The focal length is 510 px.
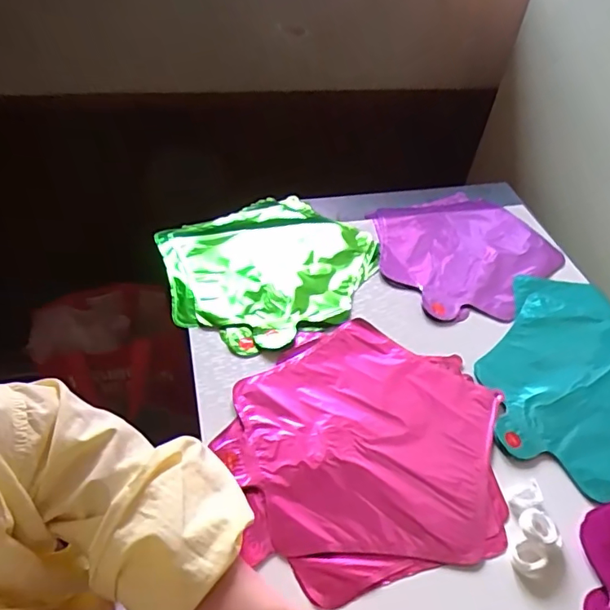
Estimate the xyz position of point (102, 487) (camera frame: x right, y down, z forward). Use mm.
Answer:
(-129, 116, 325)

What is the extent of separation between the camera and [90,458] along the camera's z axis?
335 mm

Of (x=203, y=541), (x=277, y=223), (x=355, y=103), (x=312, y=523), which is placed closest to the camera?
(x=203, y=541)

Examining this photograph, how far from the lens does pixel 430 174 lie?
115.4 cm

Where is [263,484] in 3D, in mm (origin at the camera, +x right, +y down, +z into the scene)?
(-34, 147, 418)

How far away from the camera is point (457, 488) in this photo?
43.3 centimetres

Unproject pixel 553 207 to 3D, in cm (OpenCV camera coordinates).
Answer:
(63.9, -25.1, 131.2)

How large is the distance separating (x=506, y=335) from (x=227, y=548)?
1.260 ft

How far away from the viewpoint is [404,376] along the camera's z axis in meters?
0.511

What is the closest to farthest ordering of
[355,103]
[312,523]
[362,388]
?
[312,523] → [362,388] → [355,103]

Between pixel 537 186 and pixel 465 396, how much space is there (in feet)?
3.163

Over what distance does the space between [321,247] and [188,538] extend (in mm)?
432

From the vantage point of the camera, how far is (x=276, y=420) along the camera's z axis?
1.505 ft

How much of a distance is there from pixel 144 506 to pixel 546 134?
1.205 meters

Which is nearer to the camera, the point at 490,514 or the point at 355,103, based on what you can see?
the point at 490,514

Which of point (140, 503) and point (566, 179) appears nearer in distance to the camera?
point (140, 503)

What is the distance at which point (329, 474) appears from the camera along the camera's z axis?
43.2 centimetres

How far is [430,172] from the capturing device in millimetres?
1153

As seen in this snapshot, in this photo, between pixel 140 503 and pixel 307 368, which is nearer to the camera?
pixel 140 503

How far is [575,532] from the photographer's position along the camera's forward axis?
41.4 centimetres

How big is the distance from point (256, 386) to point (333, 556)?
163mm

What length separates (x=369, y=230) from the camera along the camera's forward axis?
2.205 feet

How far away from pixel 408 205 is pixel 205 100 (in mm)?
460
